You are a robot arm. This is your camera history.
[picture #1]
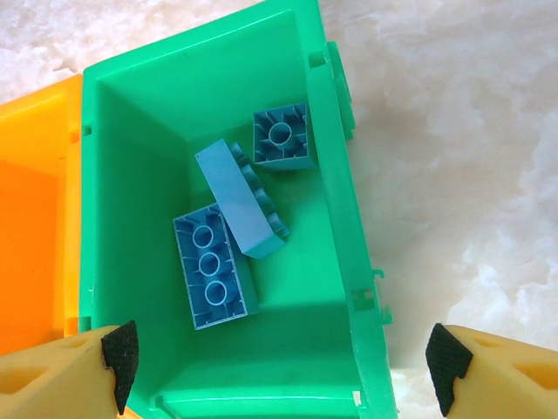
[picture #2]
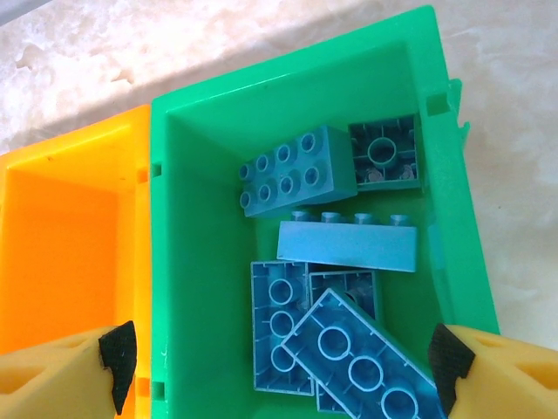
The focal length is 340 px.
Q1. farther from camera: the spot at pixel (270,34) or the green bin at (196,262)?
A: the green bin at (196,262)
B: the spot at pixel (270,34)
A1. B: the spot at pixel (270,34)

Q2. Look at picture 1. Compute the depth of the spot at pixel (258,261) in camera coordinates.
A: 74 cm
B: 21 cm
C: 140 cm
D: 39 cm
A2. B: 21 cm

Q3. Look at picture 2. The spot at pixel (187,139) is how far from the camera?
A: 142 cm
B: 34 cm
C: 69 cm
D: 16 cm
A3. D: 16 cm

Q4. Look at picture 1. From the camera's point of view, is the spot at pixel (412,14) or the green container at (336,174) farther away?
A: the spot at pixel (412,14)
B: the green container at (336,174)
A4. A: the spot at pixel (412,14)

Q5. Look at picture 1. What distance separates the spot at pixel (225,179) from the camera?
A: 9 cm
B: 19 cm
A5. B: 19 cm

